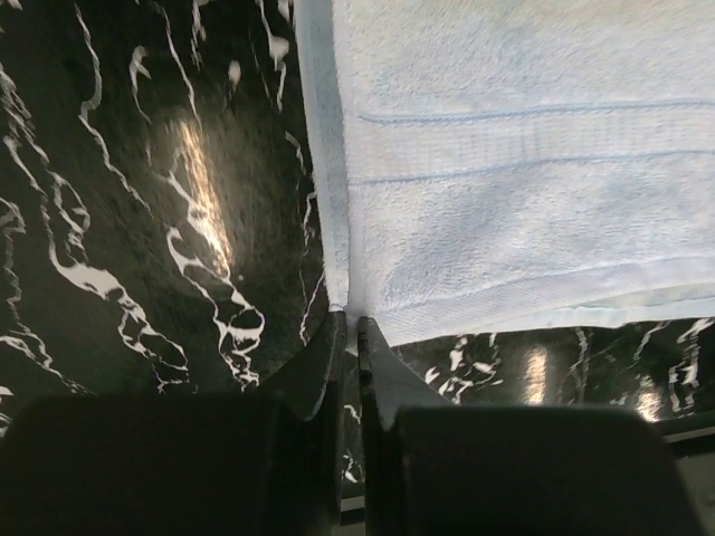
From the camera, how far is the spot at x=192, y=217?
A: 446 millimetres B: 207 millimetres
B: 207 millimetres
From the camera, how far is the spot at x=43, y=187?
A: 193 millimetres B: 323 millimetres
A: 193 millimetres
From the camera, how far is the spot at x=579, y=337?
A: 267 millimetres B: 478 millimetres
A: 267 millimetres
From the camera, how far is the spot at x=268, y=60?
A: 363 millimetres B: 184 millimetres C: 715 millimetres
B: 184 millimetres
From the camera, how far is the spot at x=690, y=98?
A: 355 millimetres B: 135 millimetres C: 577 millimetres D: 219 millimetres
D: 219 millimetres
